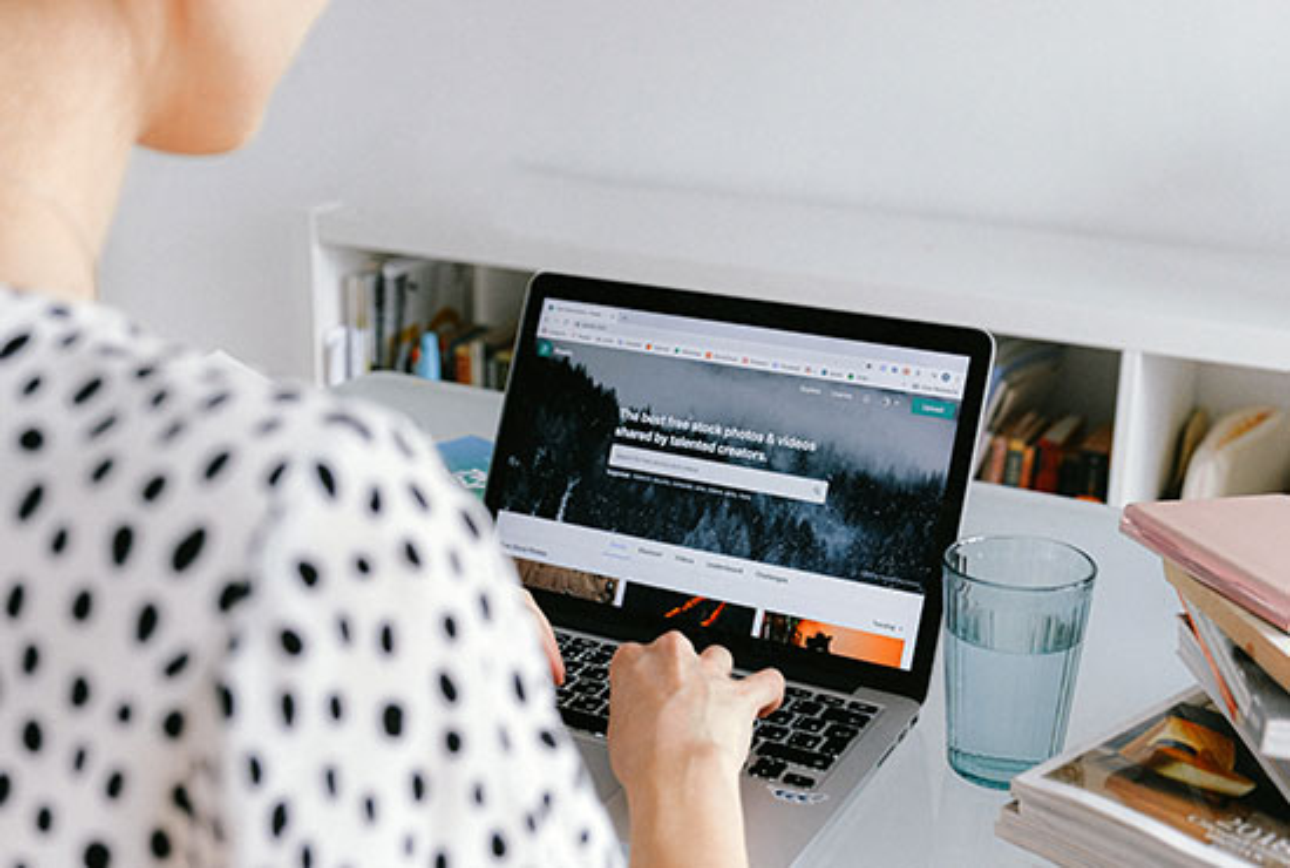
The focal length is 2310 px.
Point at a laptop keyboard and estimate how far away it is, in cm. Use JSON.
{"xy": [775, 735], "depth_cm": 141.9}
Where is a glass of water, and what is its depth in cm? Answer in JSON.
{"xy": [1012, 651], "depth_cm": 136.2}
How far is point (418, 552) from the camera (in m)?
0.916
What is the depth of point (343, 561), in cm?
90.3
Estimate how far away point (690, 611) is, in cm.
155.1
